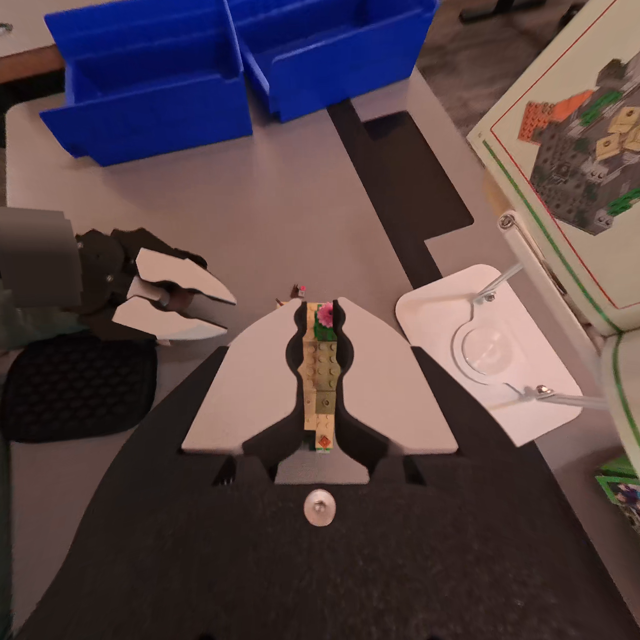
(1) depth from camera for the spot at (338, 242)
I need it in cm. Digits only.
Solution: 41
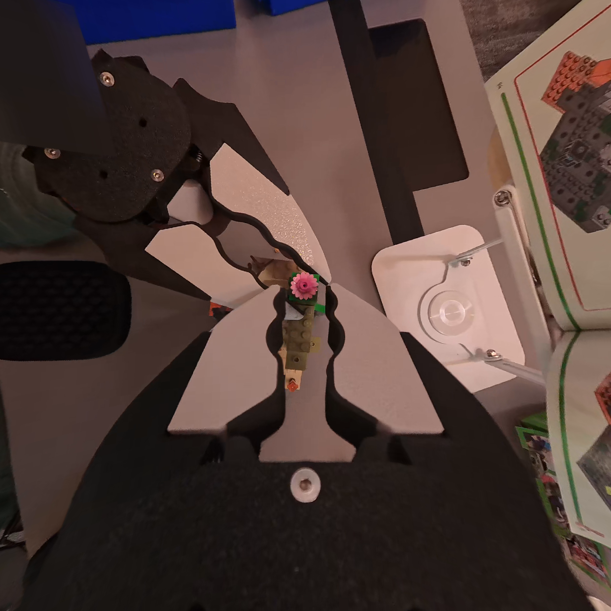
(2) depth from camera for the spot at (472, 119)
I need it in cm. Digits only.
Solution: 38
